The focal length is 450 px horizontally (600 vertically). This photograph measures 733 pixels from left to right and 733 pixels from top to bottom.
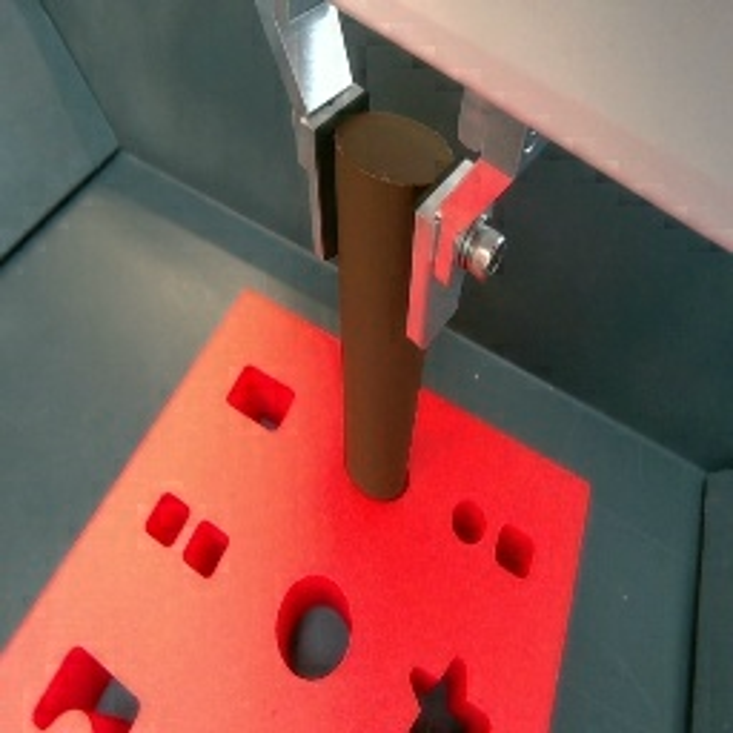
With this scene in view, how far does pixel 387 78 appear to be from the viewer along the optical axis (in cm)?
27.9

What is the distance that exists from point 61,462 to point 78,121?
25.4 centimetres

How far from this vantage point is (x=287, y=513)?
9.07 inches

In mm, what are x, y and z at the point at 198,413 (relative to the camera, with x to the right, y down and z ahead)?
(-91, 20, 254)

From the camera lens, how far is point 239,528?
227 mm

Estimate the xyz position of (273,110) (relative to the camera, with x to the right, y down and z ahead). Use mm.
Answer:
(-62, -140, 325)

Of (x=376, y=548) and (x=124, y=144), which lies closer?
(x=376, y=548)

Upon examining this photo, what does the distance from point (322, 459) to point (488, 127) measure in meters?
0.17

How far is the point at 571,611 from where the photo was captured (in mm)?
259

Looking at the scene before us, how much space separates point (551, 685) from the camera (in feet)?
0.66

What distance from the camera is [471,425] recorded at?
10.07 inches

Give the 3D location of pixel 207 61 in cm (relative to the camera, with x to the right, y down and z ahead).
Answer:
(-11.4, -17.3, 33.5)

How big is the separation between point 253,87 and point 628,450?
12.94 inches

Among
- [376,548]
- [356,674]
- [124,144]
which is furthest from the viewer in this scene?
[124,144]

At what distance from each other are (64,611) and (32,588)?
7.4 cm

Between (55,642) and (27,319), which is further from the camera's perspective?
(27,319)

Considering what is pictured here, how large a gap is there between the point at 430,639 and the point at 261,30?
0.30 m

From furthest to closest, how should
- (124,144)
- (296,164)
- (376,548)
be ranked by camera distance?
(124,144) → (296,164) → (376,548)

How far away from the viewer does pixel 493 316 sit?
0.32m

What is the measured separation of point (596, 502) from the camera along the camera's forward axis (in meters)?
0.29

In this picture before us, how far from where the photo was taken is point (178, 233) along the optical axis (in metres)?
0.39

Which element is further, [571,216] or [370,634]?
[571,216]

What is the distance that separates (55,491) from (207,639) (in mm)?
152
